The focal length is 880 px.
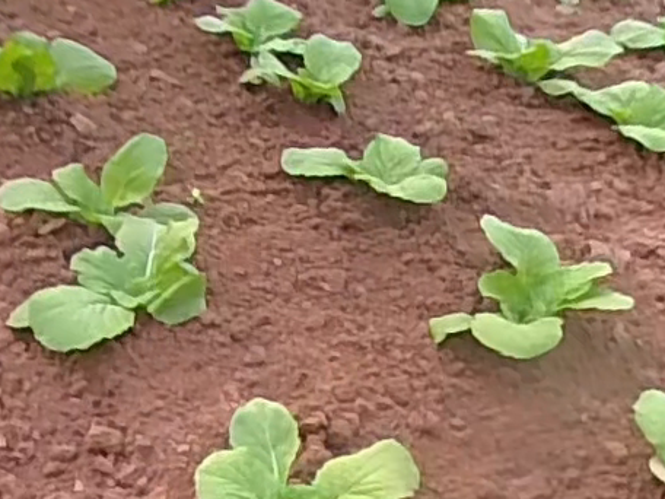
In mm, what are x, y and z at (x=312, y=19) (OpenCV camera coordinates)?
(-35, -407, 1563)

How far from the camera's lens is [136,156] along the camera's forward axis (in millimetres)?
1023

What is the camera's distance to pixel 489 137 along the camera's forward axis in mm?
1323

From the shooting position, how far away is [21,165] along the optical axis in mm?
1111

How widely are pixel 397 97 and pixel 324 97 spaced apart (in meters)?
0.167

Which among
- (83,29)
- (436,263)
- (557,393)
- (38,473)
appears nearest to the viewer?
(38,473)

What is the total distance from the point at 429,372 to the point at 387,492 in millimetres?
207

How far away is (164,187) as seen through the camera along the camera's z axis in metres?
1.121

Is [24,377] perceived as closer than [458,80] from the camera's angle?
Yes

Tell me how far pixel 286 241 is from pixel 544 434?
37.8 centimetres

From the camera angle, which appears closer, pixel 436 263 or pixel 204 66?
pixel 436 263

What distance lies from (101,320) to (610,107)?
34.39 inches

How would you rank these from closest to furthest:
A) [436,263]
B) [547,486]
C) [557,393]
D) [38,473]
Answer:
1. [38,473]
2. [547,486]
3. [557,393]
4. [436,263]

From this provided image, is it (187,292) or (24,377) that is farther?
(187,292)

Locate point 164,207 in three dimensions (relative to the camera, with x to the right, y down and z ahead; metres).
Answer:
(-0.204, -0.050, 1.063)

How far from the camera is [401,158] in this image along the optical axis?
3.827 ft

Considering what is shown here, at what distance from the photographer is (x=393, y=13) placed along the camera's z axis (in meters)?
1.571

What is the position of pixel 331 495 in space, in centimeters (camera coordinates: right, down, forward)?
(-0.1, 20.8, 74.5)

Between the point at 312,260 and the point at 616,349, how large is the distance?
1.161 ft

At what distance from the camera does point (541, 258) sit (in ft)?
3.314

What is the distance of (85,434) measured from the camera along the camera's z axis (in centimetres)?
78.8

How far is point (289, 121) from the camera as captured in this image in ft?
4.172

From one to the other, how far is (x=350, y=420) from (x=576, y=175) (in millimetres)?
612
